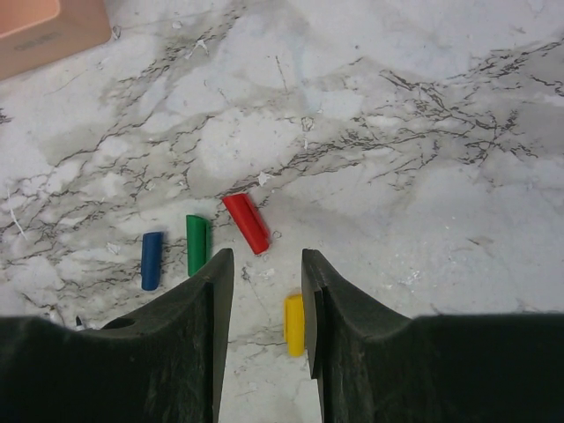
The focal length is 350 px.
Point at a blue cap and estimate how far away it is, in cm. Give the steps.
Location: (152, 253)
Edges: (148, 290), (153, 232)
Span in the image = √((153 − 148)² + (290 − 232)²) = 58 px
Real span ≈ 4.1 cm
Distance = focal length × real span ÷ span in the image = 350 × 4.1 ÷ 58 = 24.7 cm
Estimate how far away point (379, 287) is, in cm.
22.0
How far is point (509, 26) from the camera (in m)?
0.184
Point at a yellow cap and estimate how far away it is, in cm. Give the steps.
Location: (294, 319)
Edges: (294, 294), (294, 356)
Span in the image = 356 − 294 = 62 px
Real span ≈ 4.1 cm
Distance = focal length × real span ÷ span in the image = 350 × 4.1 ÷ 62 = 23.1 cm
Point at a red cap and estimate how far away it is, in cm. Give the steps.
Location: (243, 211)
Edges: (233, 195), (266, 249)
Span in the image = √((266 − 233)² + (249 − 195)²) = 63 px
Real span ≈ 4.0 cm
Distance = focal length × real span ÷ span in the image = 350 × 4.0 ÷ 63 = 22.2 cm
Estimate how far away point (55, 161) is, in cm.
24.3
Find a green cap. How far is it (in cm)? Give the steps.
Location: (198, 233)
Edges: (186, 245), (209, 245)
Span in the image = 209 − 186 = 23 px
Real span ≈ 1.5 cm
Distance = focal length × real span ÷ span in the image = 350 × 1.5 ÷ 23 = 22.8 cm
